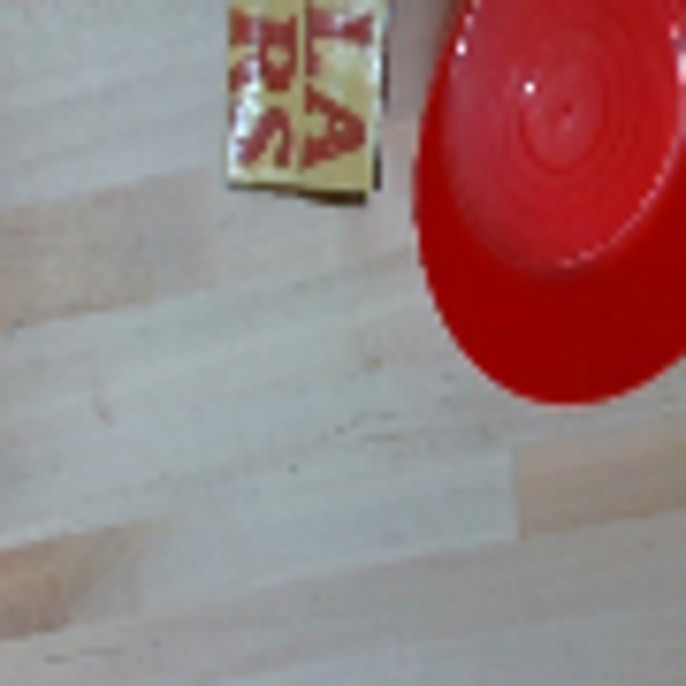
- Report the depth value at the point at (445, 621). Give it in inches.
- Roughly 15.8 inches from the viewpoint.
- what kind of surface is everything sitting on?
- it's a light wooden surface made of strips in slightly different shades.
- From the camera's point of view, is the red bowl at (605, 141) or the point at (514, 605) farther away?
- The point at (514, 605), it's more distant.
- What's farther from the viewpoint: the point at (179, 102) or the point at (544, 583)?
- The farther one is the point at (544, 583).
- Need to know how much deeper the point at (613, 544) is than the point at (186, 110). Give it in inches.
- The gap is 2.4 inches.
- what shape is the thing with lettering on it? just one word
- rectangular
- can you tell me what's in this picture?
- a shiny red dish and a yellow item with red letters sit near the top of a pale wooden surface.
